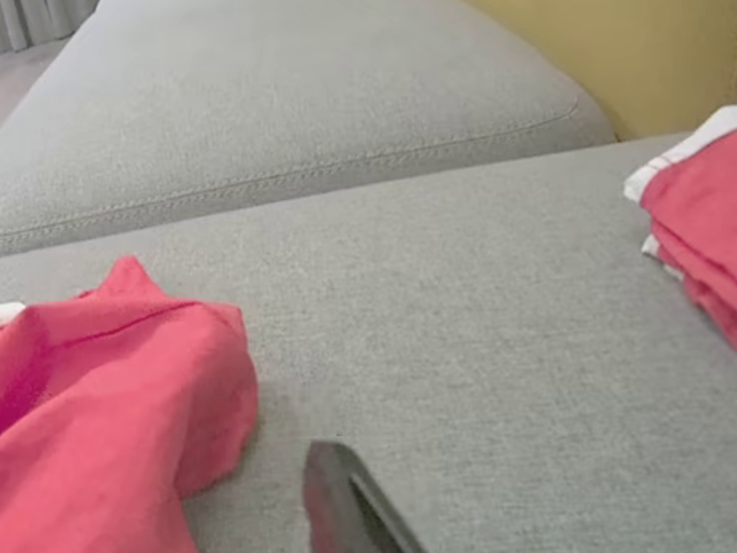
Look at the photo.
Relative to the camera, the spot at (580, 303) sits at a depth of 30 cm.
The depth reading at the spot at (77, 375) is 24 cm.
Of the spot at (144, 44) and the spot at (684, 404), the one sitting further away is the spot at (144, 44).
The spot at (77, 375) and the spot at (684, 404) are 18 cm apart.
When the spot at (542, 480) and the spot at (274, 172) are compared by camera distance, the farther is the spot at (274, 172).
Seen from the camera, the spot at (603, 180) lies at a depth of 42 cm.
